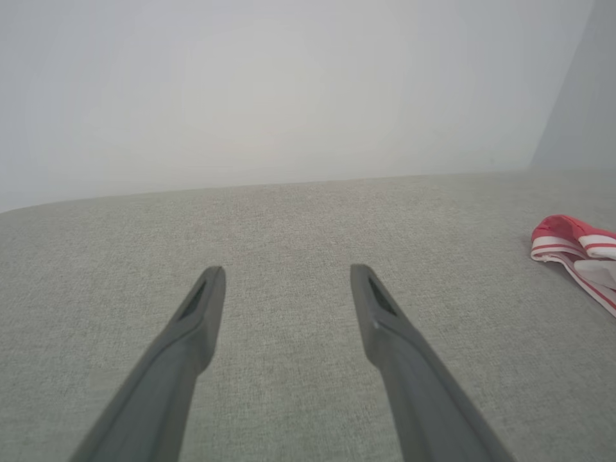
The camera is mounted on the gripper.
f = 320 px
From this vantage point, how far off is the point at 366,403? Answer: 17.7 centimetres
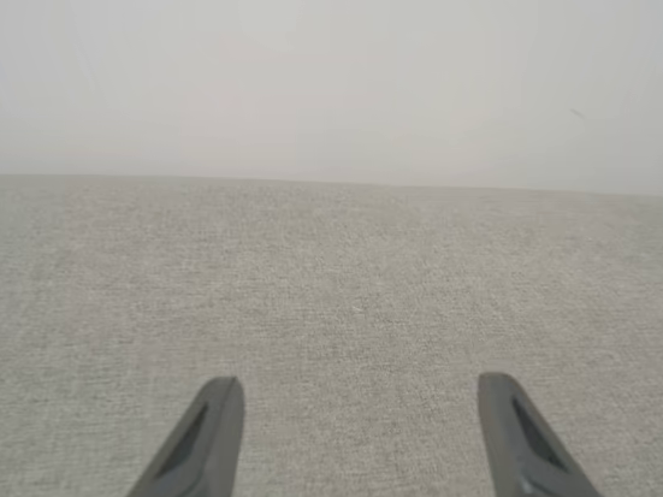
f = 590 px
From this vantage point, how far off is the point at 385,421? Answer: 20.6 centimetres
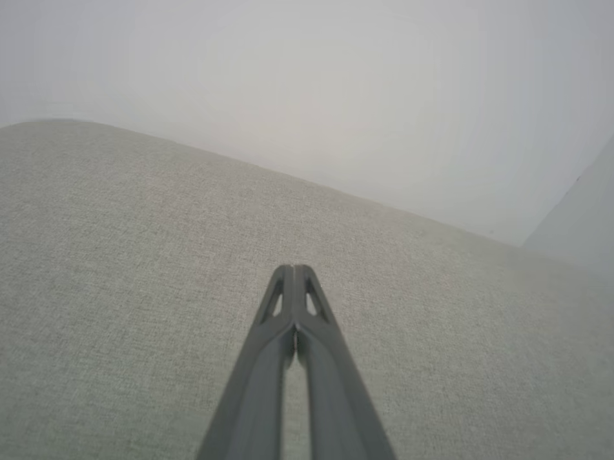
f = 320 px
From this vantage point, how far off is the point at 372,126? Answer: 61.5 centimetres
